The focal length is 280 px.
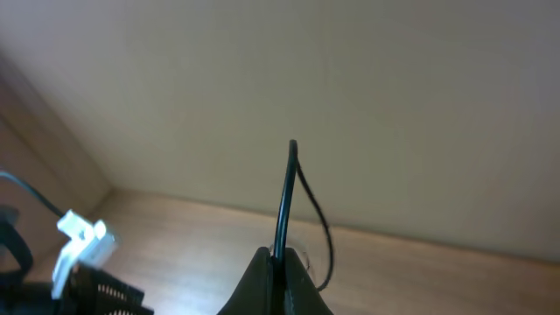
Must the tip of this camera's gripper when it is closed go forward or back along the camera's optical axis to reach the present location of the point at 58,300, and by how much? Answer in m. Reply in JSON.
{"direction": "forward", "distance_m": 0.186}

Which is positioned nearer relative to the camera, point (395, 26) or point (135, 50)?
point (395, 26)

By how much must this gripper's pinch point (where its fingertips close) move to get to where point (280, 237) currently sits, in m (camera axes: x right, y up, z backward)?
(0.001, 0.005, -0.012)

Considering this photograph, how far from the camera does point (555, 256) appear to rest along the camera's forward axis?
1.794ft

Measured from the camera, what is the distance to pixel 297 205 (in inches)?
28.49

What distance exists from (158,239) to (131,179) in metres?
0.266

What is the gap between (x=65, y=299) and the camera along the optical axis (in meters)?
0.278

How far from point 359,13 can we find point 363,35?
0.100 feet

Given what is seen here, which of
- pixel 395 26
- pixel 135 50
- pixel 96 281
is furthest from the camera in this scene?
pixel 135 50

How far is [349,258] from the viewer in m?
0.645

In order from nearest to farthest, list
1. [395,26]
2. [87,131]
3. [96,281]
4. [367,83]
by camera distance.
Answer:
[96,281] < [395,26] < [367,83] < [87,131]

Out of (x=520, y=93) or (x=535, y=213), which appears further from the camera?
(x=535, y=213)

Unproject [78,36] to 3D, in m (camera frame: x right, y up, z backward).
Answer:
(-0.422, 0.256, -0.596)

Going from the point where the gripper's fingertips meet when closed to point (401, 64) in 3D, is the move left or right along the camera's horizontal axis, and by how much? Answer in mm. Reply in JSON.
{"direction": "right", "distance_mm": 180}

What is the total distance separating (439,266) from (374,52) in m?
0.468

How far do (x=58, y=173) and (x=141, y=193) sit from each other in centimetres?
24.7

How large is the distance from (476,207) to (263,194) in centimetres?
46.7

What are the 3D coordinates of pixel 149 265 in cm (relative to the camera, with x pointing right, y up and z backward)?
(-33.7, -28.6, -74.4)

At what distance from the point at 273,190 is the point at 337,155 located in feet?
0.710

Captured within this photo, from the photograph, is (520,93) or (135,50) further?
(135,50)

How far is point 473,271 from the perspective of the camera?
569 mm

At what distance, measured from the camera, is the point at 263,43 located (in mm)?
462

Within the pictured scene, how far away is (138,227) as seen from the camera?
0.856 m

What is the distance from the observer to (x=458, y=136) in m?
0.455

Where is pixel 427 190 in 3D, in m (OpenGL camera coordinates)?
(0.293, -0.065, -0.551)

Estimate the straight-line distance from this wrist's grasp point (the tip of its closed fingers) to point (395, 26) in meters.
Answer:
0.388

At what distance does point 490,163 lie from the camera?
1.529ft
